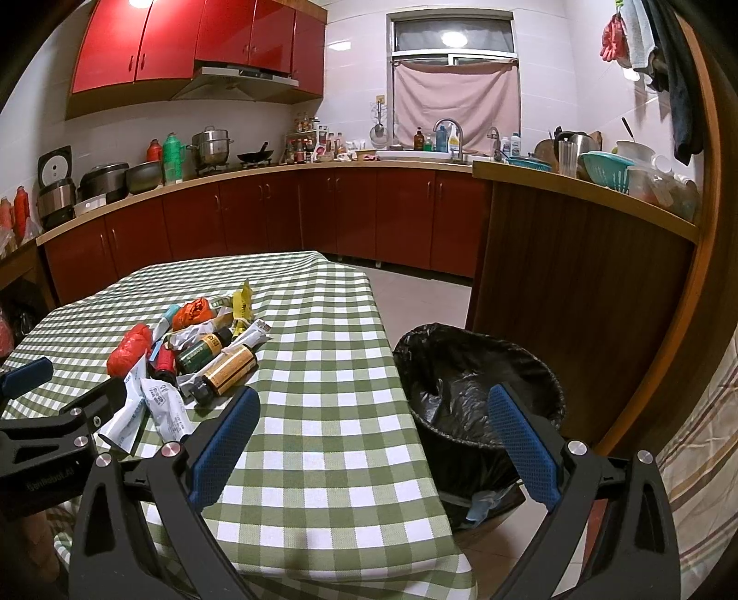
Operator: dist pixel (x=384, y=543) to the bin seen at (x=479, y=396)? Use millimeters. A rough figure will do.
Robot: 306 mm
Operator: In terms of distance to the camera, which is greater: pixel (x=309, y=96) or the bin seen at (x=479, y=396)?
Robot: pixel (x=309, y=96)
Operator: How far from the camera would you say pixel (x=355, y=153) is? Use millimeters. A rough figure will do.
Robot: 2049 mm
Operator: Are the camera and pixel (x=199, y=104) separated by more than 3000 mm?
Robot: no
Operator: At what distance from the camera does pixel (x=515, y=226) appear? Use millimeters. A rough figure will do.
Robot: 527 mm
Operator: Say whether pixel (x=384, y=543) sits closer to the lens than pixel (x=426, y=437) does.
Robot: yes
